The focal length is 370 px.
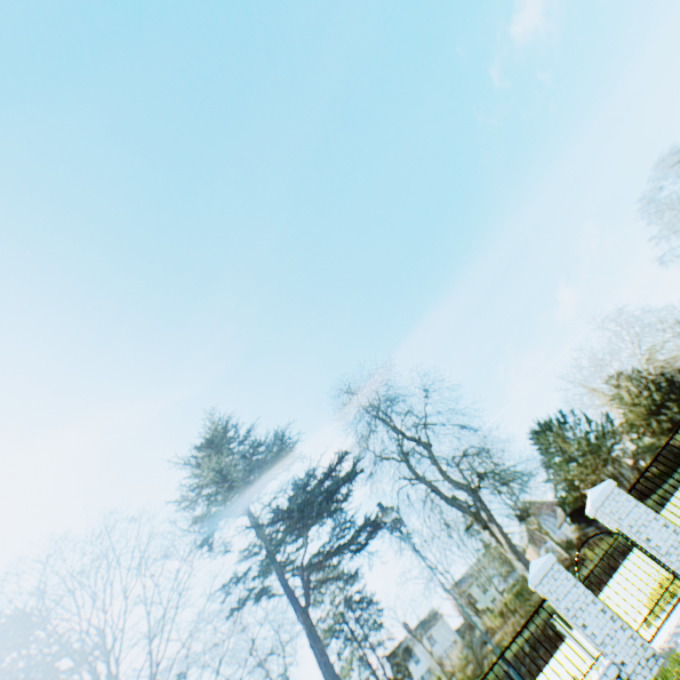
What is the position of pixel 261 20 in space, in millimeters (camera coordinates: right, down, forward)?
(-12285, -49972, 55922)

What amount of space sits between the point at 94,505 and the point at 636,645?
225 ft

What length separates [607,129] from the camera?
53.0 metres

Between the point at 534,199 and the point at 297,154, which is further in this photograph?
the point at 297,154

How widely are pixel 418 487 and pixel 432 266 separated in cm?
3936

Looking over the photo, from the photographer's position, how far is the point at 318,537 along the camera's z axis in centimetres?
6203

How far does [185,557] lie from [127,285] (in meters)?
45.6

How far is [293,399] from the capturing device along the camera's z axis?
2730 inches

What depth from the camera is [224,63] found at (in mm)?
58298

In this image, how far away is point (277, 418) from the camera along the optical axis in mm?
68248

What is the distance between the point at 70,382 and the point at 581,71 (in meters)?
91.0

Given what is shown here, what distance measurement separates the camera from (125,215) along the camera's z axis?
62.0 metres

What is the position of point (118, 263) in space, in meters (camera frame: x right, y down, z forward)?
(-38.04, -13.21, 62.67)

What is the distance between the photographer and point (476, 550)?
189 ft

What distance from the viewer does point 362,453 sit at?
66622 millimetres

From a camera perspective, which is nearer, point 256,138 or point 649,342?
point 649,342

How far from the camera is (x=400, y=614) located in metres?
55.8

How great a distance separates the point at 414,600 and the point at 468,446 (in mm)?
24784

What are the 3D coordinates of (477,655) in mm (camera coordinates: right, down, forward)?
(18842, 43226, 51163)

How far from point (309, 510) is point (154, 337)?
1600 inches

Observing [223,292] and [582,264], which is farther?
[223,292]
